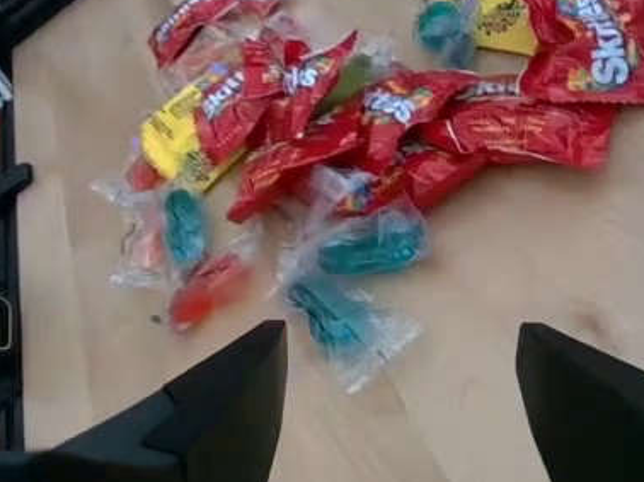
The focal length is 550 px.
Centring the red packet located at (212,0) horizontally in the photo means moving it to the right.
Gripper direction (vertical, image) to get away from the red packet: down.
